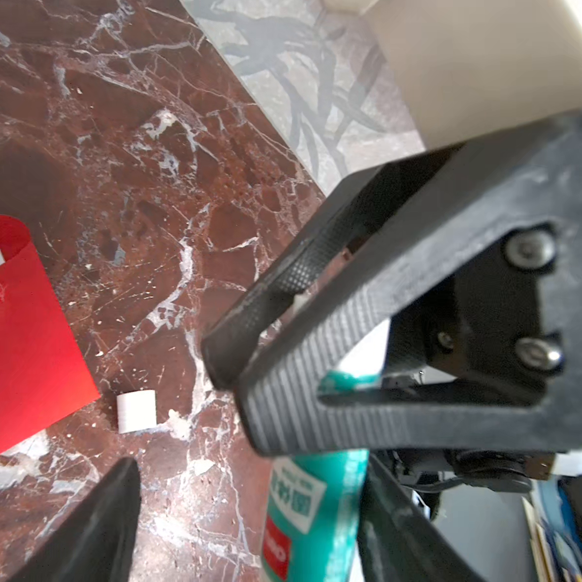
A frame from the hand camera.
<question>Would you be wrong to say the white cap seen at column 136, row 410 is in neither the centre nor the left of the picture?
1: no 2: yes</question>
<answer>2</answer>
<question>To centre the white cap seen at column 136, row 410 in the frame, would a left or right pan of the camera help?
1: left 2: right</question>
<answer>1</answer>
